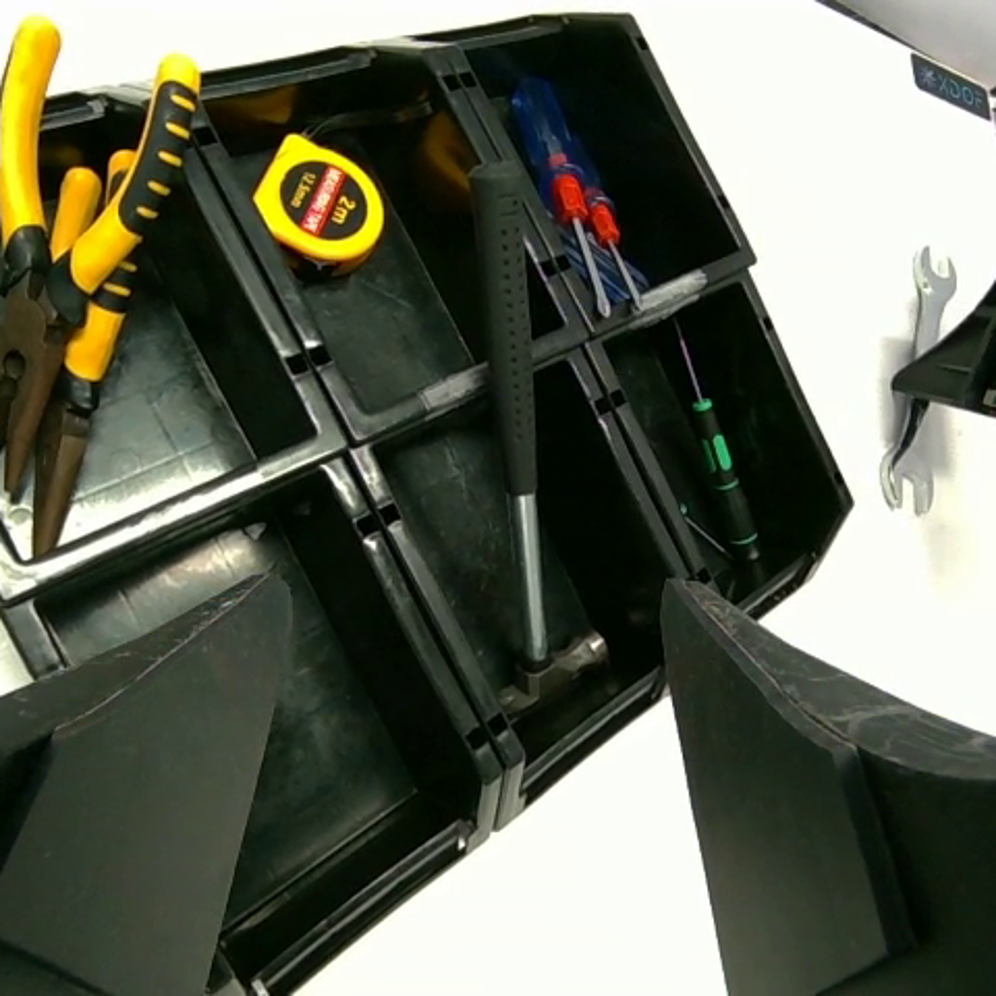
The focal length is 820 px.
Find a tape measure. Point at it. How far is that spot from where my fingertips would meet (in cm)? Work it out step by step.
Where the fingertips would meet: pixel (471, 597), depth ~ 14.9 cm
Tape measure: pixel (320, 206), depth ~ 36.6 cm
Ahead = object depth - fingertip depth = 36.6 - 14.9 = 21.7 cm
Right of the fingertips ~ -7.6 cm
Down from the fingertips ~ -15.2 cm
Distance = sqrt(ahead**2 + right**2 + down**2) = sqrt(21.7**2 + (-7.6)**2 + (-15.2)**2) = 27.6 cm
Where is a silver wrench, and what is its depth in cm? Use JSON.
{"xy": [934, 274], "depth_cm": 62.9}
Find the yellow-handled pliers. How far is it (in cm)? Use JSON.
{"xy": [52, 274], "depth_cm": 27.8}
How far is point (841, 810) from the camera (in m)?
0.071
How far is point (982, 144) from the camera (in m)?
0.705
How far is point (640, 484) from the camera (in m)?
0.358
